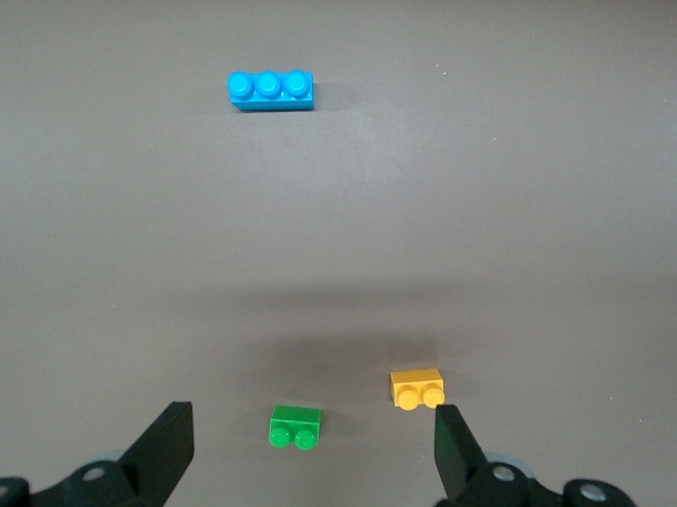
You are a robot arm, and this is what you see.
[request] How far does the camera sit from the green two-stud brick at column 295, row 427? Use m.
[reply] 0.513 metres.
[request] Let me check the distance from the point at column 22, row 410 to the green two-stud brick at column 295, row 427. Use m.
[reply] 0.380 metres.
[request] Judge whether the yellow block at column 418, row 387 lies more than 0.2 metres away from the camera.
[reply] Yep.
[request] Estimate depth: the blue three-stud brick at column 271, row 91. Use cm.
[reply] 46.0 centimetres.
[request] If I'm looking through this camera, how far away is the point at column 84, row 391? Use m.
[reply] 0.552 metres.
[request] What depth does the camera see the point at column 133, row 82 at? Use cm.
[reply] 49.8 centimetres.
